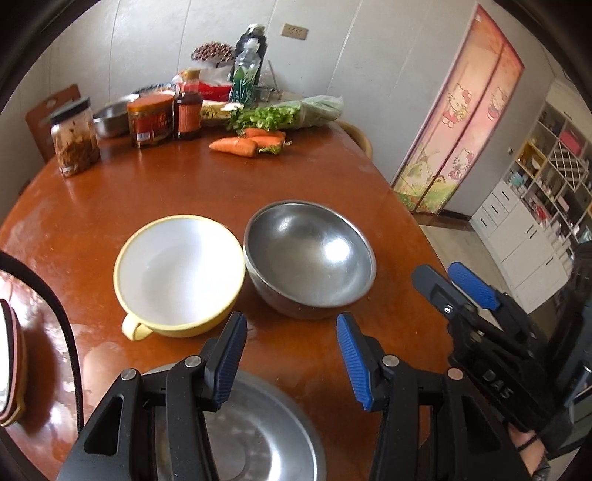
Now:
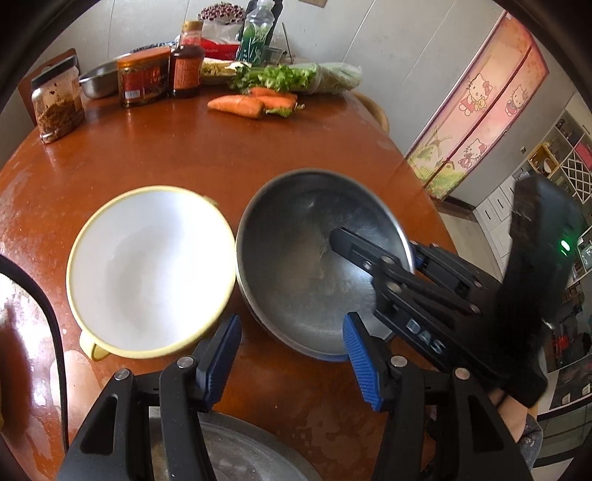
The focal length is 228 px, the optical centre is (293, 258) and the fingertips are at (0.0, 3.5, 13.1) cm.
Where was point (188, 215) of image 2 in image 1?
[205, 236]
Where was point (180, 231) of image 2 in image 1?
[199, 248]
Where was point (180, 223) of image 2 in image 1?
[199, 242]
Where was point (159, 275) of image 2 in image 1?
[184, 281]
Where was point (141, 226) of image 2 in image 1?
[169, 245]
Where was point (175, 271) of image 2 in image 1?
[197, 278]
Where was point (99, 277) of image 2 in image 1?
[138, 281]
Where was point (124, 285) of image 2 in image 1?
[157, 288]
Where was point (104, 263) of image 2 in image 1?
[141, 272]
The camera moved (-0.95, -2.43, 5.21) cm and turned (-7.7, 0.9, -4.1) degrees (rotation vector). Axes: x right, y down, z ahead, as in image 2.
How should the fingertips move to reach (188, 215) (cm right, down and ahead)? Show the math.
Same point in image 1: (205, 236)
Lens distortion: too large to triangulate
Estimated depth ≈ 14.4 cm
Right of the camera ≈ -7.3 cm
Down from the camera ≈ -2.9 cm
Offset = (right, down, depth) - fingertips = (-7.3, -2.9, 14.4) - (0.0, 3.5, 13.1) = (-7.3, -6.4, 1.3) cm
Between the fingers? no
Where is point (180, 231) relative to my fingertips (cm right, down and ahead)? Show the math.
Same point in image 1: (199, 248)
Lens distortion: too large to triangulate
Estimated depth ≈ 14.9 cm
Right of the camera ≈ -8.2 cm
Down from the camera ≈ -2.0 cm
Offset = (right, down, depth) - fingertips = (-8.2, -2.0, 14.9) - (0.0, 3.5, 13.1) = (-8.2, -5.5, 1.8) cm
Between the fingers? no
